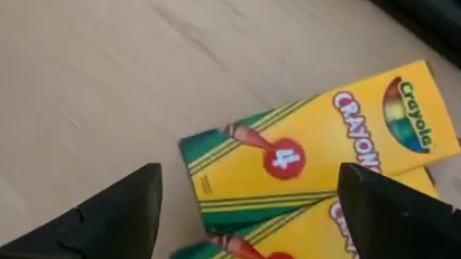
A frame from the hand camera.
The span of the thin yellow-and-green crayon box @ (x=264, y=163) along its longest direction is 9.6 centimeters.
